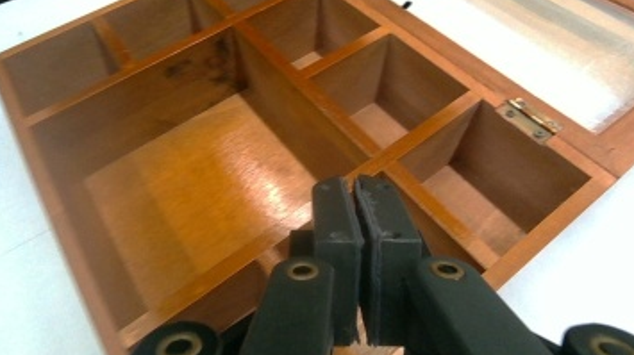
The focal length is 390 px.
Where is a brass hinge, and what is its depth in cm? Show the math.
Location: (525, 118)
Edge pixels: (505, 104), (551, 134)
Apparent size = √((551 − 505)² + (134 − 104)²) = 55 px
Real size ≈ 2.4 cm
Distance = focal length × real size / apparent size = 390 × 2.4 / 55 = 17.0 cm
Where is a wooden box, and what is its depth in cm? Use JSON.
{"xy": [238, 86], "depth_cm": 25.5}
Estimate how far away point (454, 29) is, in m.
0.287
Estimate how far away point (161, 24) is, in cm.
26.1
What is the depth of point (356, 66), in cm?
21.2
